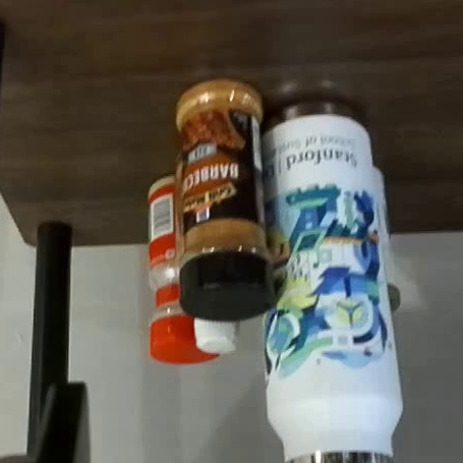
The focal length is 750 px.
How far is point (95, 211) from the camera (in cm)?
60.0
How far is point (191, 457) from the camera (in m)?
0.707
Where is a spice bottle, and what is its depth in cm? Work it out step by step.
Position in the image: (223, 200)
Edge pixels: (213, 80), (228, 321)
Size in the image = √((228 − 213)² + (321 − 80)²) = 241 px
Physical size ≈ 14.7 cm
Distance = focal length × physical size / size in the image = 750 × 14.7 / 241 = 45.7 cm
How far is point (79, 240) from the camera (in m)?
0.646
